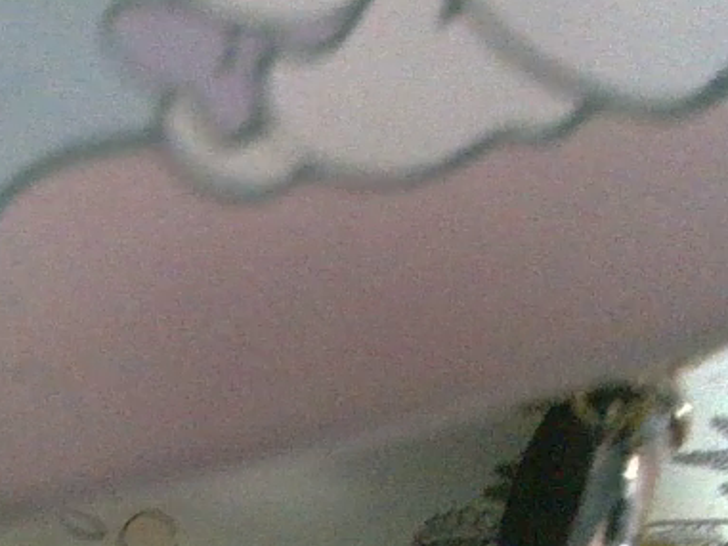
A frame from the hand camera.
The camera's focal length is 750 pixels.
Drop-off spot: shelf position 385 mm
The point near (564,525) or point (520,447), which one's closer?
The point near (564,525).
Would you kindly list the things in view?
There is a pink item with a cartoon-style print, a shiny metallic and black object, and a pale surface with dark markings.
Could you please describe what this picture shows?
It is a blurry close-up of a pink item with a cartoon-style print, with a shiny metallic and black object below it on a pale patterned surface.
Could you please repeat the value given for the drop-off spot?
385 mm
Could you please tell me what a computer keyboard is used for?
A keyboard is used to type text and enter commands into a computer.
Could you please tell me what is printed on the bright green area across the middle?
That area is pink, not green.
